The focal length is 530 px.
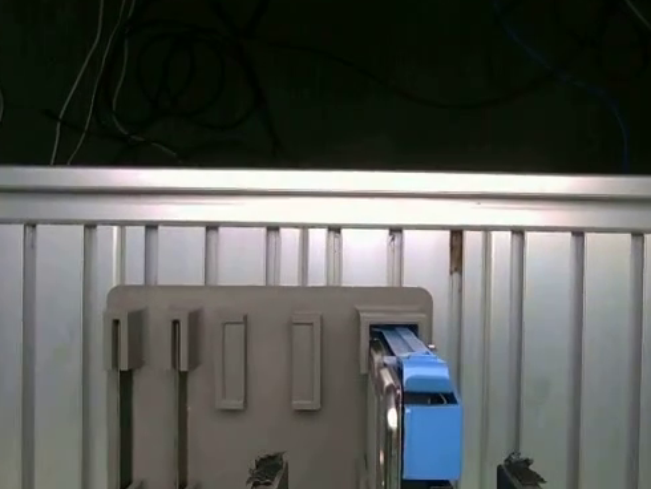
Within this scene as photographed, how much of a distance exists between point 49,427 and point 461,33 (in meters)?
1.113

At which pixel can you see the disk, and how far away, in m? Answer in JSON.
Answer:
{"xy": [417, 433], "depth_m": 0.179}

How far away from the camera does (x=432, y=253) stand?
1.111 feet

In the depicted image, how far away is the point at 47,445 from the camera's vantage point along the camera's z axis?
0.345 metres

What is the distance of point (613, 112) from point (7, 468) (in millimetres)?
1250

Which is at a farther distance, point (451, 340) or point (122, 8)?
point (122, 8)

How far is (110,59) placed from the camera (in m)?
1.214

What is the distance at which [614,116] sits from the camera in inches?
45.13

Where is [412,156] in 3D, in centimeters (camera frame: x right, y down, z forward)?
(19.4, -19.5, 116.4)

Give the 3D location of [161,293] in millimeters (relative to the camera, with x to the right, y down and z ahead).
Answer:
(-103, 31, 335)

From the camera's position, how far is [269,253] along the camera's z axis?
345 millimetres

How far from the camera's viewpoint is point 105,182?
347 millimetres

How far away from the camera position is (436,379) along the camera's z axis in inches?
6.95

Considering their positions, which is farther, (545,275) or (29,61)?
(29,61)

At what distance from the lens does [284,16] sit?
1182mm

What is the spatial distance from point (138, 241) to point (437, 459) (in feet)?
0.803

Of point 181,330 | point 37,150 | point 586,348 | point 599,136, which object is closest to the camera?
point 181,330

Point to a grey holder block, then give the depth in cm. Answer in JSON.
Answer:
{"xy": [266, 324], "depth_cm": 33.1}

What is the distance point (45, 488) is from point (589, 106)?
47.59 inches
